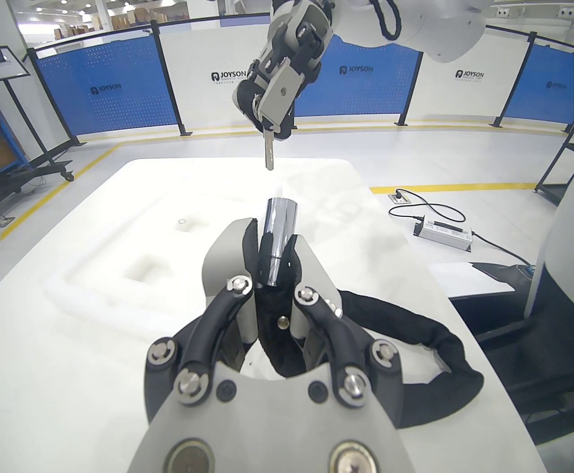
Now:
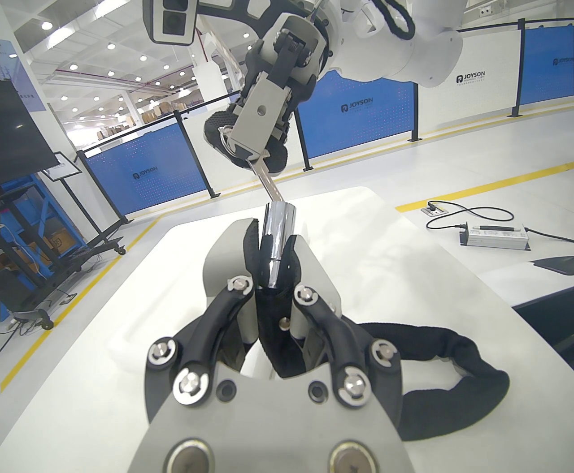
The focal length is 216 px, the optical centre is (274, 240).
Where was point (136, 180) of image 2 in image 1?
[94, 96]
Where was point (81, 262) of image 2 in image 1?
[21, 182]
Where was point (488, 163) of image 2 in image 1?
[458, 164]
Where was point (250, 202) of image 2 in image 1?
[225, 150]
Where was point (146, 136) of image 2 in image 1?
[113, 45]
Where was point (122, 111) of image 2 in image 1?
[88, 9]
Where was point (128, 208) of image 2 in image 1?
[81, 129]
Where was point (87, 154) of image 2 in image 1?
[39, 54]
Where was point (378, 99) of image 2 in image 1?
[378, 71]
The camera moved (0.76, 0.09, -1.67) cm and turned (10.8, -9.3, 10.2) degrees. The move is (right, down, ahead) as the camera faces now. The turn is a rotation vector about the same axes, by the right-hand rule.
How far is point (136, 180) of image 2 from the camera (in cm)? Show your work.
In image 1: (94, 96)
Lens distortion: too large to triangulate
Depth by eye ≈ 316.2 cm
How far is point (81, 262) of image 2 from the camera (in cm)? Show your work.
In image 1: (21, 182)
Lens distortion: too large to triangulate
Depth by eye ≈ 211.8 cm
